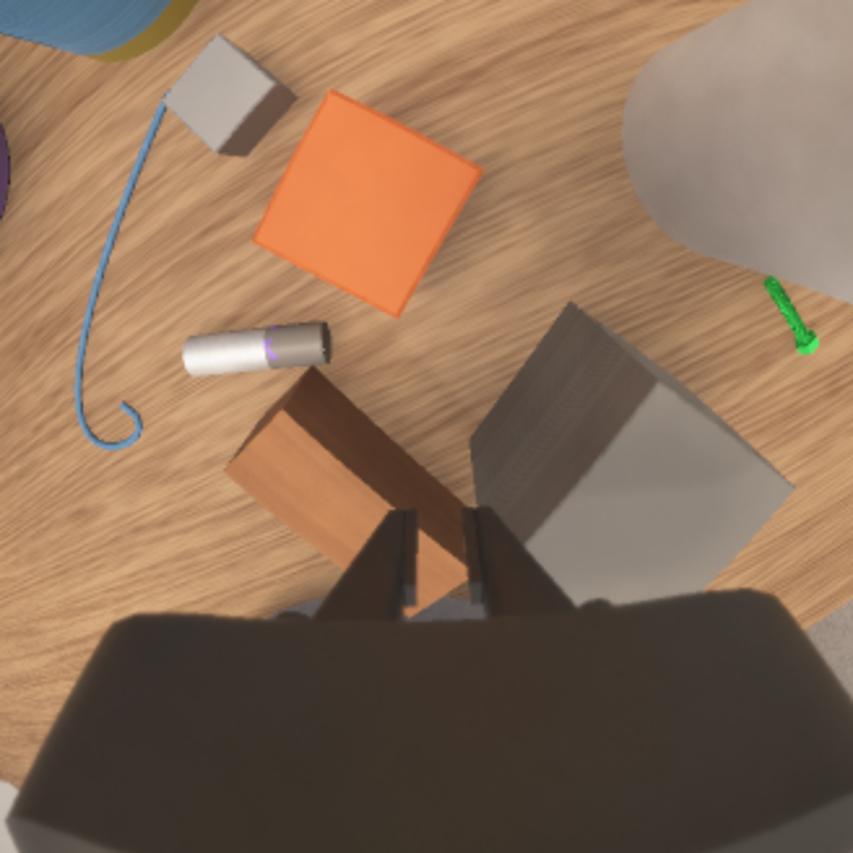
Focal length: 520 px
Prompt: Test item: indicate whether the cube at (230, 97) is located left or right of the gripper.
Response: left

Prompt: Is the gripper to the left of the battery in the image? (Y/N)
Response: N

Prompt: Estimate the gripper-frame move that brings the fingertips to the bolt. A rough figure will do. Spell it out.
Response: thirteen centimetres right, then three centimetres up, then seven centimetres forward

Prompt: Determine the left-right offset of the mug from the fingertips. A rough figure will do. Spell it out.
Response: six centimetres right

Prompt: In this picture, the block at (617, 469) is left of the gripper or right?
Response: right

